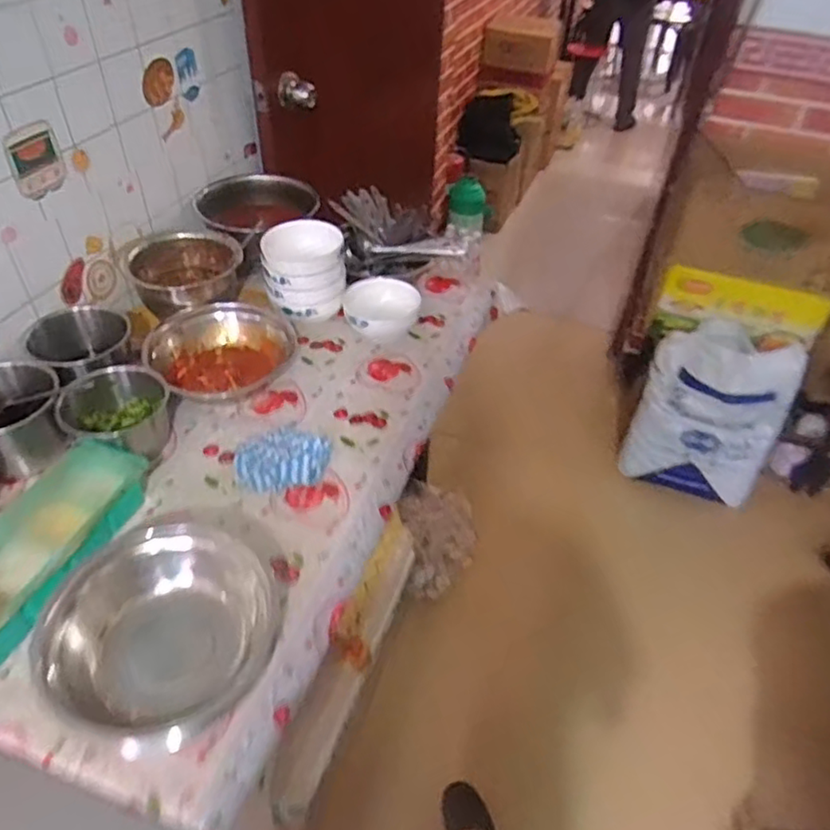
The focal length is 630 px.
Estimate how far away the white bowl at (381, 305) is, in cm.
123.6
